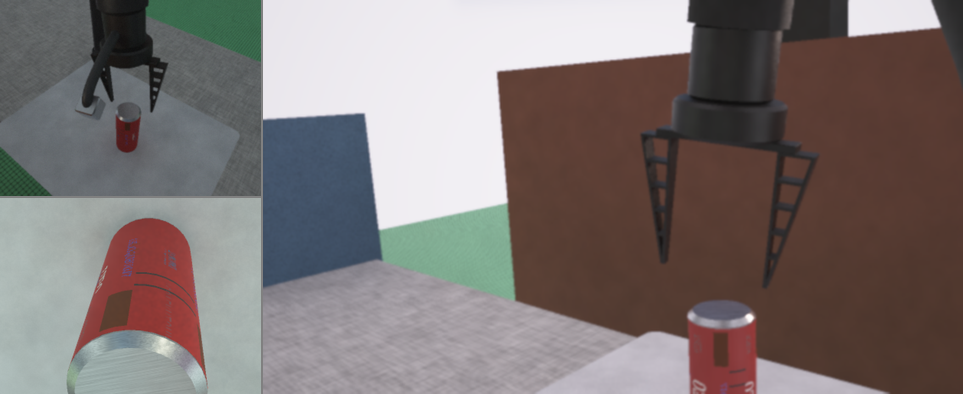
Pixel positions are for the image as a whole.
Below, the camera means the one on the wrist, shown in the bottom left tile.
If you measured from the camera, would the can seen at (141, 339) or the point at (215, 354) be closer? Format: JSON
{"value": "can seen at (141, 339)"}
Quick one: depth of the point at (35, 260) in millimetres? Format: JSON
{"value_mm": 284}
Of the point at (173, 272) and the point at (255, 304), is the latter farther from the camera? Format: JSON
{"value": true}
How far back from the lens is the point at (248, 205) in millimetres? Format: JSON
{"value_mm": 255}
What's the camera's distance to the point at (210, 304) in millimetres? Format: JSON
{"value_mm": 290}
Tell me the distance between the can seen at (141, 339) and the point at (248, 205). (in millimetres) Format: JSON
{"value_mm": 144}
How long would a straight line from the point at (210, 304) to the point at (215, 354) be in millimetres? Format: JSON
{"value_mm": 42}
